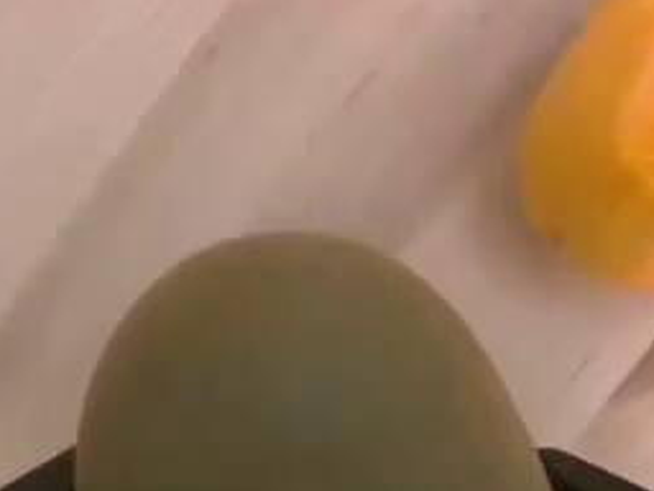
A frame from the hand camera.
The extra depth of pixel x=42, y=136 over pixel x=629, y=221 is 31mm.
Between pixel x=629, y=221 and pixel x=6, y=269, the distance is 98mm.
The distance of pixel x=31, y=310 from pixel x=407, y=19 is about 80mm.
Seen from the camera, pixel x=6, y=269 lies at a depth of 139mm.
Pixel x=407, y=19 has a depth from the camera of 145mm.
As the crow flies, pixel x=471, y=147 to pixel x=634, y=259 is 39mm.
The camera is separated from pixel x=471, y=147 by 144mm.
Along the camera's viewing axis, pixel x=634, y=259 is 114mm out.
